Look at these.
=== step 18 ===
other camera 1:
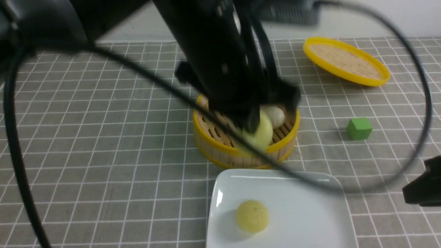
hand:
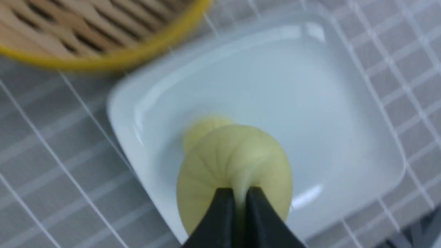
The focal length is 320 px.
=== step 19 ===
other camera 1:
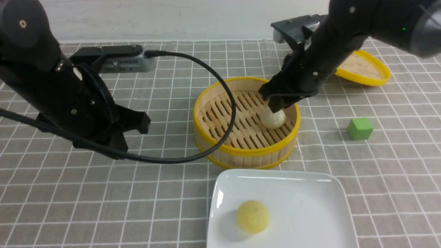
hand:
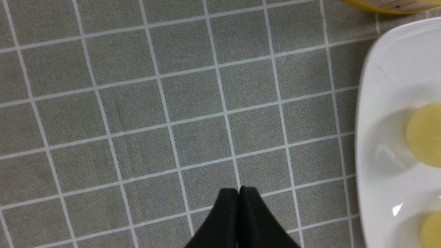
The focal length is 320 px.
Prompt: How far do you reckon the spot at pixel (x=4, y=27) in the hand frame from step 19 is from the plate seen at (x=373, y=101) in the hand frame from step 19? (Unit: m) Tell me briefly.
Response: Roughly 0.30 meters.

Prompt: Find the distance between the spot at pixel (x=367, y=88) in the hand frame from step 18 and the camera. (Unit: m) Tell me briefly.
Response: 0.37 meters from the camera.

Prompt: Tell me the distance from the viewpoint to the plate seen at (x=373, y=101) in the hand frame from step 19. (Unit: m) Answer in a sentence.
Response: That's 0.28 meters.

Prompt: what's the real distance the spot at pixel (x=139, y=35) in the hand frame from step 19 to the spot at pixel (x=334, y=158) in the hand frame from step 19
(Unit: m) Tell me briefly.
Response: About 0.20 meters, straight-line.

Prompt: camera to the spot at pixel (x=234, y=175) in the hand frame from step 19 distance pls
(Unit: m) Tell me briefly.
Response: About 0.28 meters from the camera.

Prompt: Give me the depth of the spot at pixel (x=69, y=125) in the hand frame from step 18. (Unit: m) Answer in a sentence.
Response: It's 0.32 meters away.

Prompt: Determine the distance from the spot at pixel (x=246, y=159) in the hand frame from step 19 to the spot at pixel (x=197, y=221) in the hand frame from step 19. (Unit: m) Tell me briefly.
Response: Looks like 0.07 meters.

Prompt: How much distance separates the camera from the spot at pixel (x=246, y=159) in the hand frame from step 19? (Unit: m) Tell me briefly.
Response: 0.28 meters or so.

